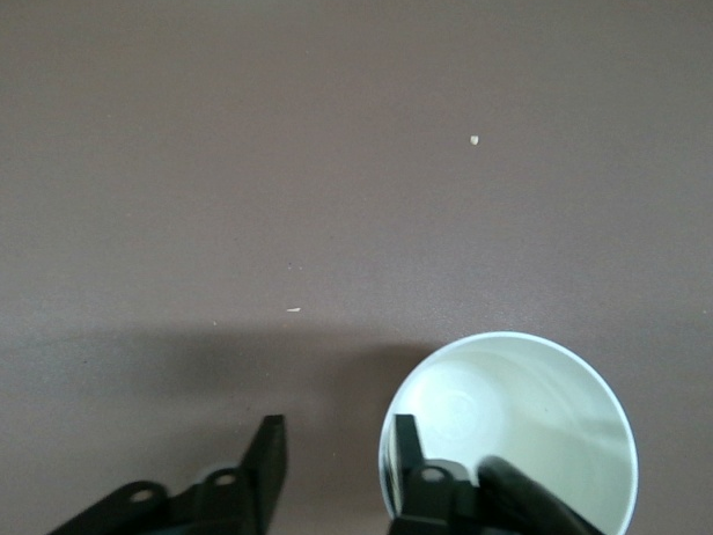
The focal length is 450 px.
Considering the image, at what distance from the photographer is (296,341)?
0.702 feet

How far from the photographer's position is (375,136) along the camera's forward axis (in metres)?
0.232

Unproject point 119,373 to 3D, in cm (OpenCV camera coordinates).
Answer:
(-11.2, 5.0, 21.2)

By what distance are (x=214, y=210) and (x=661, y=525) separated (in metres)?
0.257

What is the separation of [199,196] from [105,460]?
13.2 cm

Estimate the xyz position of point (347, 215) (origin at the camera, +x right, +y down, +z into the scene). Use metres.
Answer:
(-0.004, -0.026, 0.225)

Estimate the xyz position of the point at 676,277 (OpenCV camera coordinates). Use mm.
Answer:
(159, 5, 217)

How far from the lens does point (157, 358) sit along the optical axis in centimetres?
21.3

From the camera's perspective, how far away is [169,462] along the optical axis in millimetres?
205

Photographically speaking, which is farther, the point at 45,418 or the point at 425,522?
the point at 45,418

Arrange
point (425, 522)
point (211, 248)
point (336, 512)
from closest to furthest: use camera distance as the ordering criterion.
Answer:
1. point (425, 522)
2. point (336, 512)
3. point (211, 248)

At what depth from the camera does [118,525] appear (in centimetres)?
9.8

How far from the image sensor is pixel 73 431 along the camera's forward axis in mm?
208

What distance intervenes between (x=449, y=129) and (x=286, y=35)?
102 millimetres

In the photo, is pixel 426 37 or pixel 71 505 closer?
pixel 71 505

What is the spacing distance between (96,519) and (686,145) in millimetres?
291

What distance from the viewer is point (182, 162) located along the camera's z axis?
0.230 metres

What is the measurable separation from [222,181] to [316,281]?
0.071 m

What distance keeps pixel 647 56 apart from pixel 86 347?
32.6cm

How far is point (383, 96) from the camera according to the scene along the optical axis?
0.773ft

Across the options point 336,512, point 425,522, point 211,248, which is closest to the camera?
point 425,522

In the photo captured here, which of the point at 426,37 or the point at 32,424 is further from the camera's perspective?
the point at 426,37

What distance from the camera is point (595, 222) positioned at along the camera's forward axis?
0.223 m
